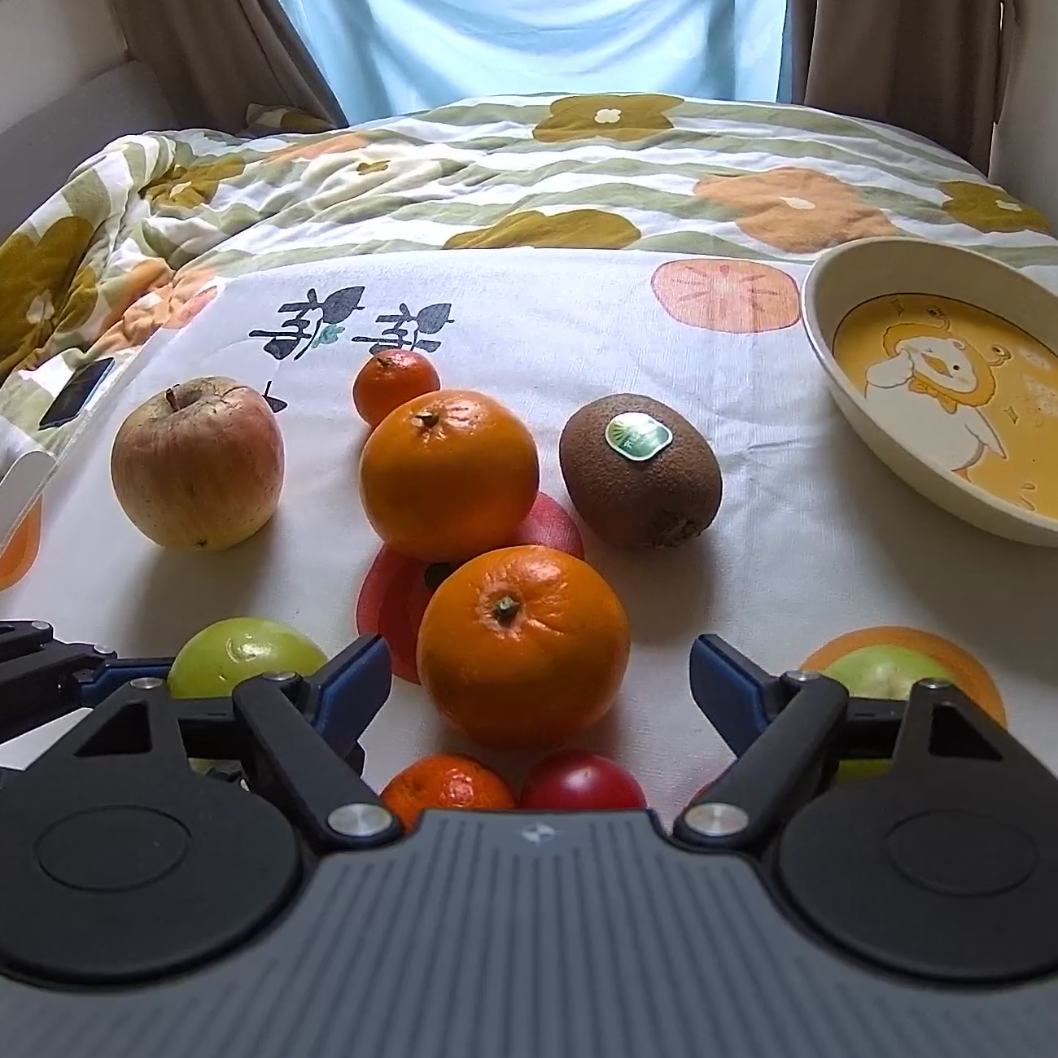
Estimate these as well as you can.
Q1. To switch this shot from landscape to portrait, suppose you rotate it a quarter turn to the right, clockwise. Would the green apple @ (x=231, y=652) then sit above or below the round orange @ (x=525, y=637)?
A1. above

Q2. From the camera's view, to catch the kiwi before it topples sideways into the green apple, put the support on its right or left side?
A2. left

